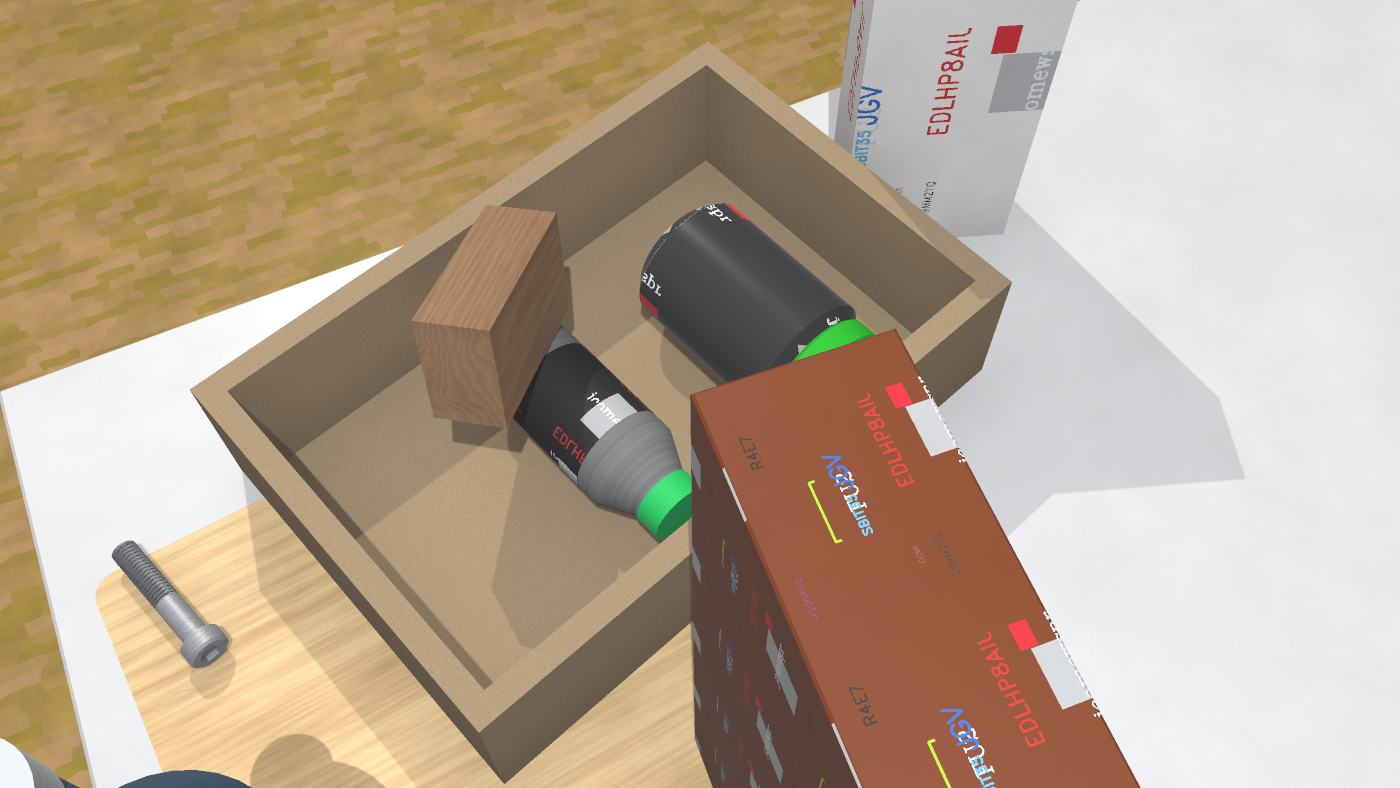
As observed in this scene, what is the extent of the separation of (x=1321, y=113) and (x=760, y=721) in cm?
55.7

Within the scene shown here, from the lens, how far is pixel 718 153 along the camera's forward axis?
71.0 cm

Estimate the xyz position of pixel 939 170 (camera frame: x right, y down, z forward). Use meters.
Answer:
(0.117, -0.109, 0.654)

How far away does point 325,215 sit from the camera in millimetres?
1622

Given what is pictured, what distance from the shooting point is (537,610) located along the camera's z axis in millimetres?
595

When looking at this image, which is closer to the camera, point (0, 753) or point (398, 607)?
point (0, 753)

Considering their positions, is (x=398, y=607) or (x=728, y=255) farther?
(x=728, y=255)

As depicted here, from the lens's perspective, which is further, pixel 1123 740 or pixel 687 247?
pixel 687 247

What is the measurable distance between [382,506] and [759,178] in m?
0.252

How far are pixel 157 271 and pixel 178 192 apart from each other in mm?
119

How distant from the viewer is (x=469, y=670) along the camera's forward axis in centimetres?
58.1

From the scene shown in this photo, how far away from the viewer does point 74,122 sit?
1.697 m

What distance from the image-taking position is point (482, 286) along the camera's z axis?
55.2cm

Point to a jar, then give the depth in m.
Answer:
[740, 296], 0.604 m

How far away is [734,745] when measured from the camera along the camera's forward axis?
0.444 m

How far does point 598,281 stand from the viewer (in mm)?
685

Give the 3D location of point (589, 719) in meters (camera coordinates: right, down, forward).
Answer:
(-0.047, 0.139, 0.573)

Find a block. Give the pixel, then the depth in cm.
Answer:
(492,316), 53.7 cm

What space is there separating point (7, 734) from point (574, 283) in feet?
3.115
